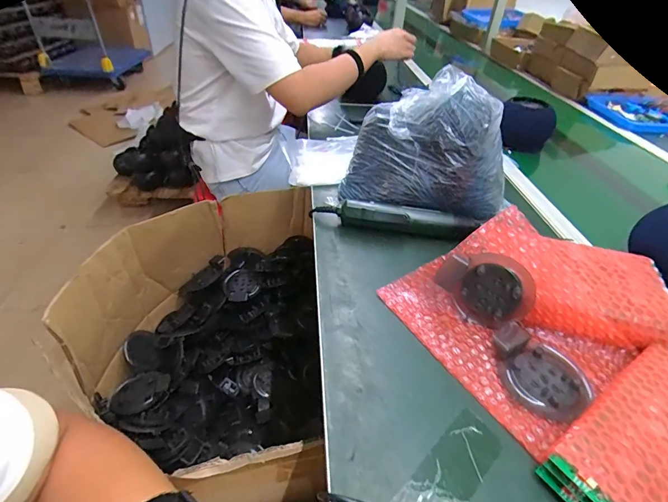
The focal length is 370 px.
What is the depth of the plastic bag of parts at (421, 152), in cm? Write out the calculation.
Opposite edges: (341, 181), (505, 181)
Physical span ~ 25.7 cm
Apparent span = 505 - 341 = 164 px
Distance = focal length * physical span / apparent span = 370 * 25.7 / 164 = 58.0 cm
